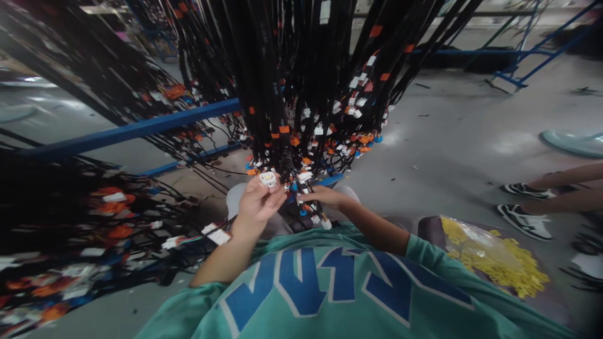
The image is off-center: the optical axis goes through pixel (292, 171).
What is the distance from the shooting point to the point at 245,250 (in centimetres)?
24.1

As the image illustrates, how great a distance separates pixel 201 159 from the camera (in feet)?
3.419

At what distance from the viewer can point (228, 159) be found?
1.185 meters

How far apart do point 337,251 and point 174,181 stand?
126.0 centimetres

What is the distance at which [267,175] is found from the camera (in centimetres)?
19.9

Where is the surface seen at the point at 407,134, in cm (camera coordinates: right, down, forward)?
(109.2, -46.1, 141.7)

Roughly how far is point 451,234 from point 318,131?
1.986 feet

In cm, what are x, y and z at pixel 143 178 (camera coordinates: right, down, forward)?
(-58.5, 3.6, 58.8)

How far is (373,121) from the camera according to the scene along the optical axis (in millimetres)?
513

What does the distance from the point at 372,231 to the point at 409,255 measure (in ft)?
0.212

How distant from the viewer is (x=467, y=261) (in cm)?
43.6

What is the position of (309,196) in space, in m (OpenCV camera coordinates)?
(0.038, 0.073, 0.331)

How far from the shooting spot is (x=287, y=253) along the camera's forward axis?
194mm

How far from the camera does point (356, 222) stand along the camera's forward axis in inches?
12.28

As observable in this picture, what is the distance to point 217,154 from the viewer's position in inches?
39.77
